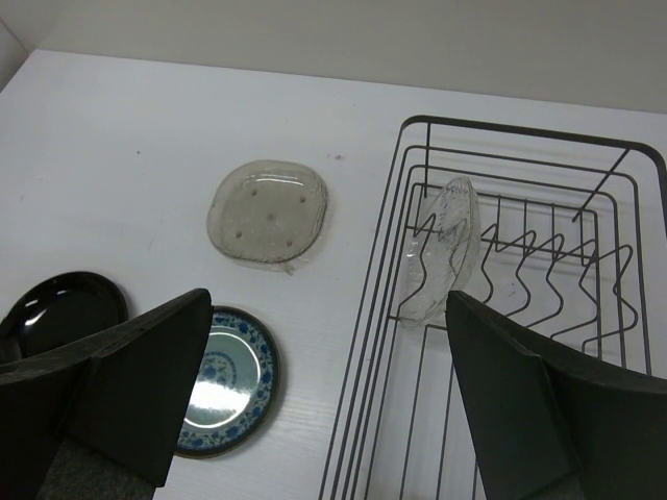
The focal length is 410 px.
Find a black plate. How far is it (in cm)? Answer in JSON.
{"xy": [56, 313], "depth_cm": 46.8}
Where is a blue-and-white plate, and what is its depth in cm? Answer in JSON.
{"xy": [223, 375], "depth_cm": 42.8}
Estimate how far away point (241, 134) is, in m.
0.578
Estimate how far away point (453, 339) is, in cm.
13.9
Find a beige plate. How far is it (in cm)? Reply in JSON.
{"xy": [269, 210], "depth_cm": 51.4}
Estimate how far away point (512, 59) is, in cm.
52.0
